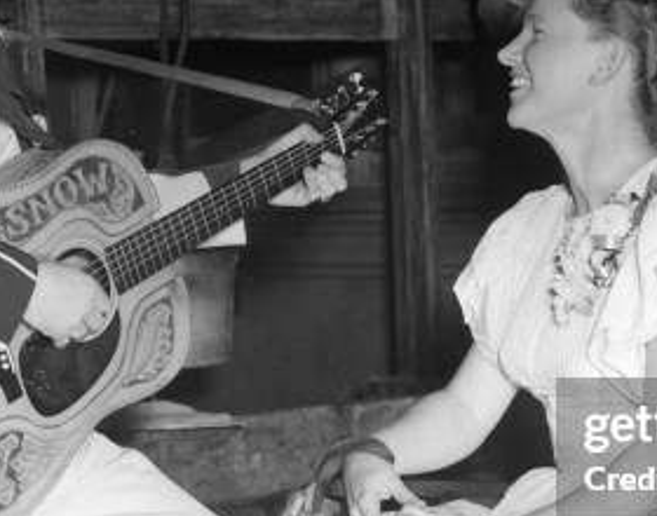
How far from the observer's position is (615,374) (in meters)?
2.78

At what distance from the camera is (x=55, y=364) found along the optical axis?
3.26 meters

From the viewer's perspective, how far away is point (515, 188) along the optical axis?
5735mm

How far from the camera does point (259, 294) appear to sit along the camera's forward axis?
6863 millimetres

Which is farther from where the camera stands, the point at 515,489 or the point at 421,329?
the point at 421,329

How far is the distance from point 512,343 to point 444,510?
11.6 inches

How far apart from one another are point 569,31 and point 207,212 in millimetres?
834

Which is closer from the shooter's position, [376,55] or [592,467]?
[592,467]

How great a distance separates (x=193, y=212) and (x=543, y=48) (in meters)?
0.80

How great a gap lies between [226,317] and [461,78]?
2505mm

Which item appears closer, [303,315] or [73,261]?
[73,261]

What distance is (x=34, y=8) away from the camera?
4166 mm

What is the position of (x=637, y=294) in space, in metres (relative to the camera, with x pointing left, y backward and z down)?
(-0.46, -2.75, 0.05)

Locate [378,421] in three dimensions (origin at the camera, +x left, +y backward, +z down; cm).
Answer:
(-12, -439, 38)

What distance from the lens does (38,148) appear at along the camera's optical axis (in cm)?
340

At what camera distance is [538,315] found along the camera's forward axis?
2959mm

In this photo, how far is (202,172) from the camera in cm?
357

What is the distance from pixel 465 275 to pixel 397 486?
1.38ft

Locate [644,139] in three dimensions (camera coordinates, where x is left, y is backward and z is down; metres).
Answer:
(-0.50, -2.94, -0.19)

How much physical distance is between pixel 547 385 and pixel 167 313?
31.6 inches

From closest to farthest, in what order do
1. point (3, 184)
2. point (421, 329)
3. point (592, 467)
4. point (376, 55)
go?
point (592, 467)
point (3, 184)
point (421, 329)
point (376, 55)

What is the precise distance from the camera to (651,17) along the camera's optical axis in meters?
2.89

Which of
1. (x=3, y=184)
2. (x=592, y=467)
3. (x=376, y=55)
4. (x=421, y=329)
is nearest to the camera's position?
(x=592, y=467)
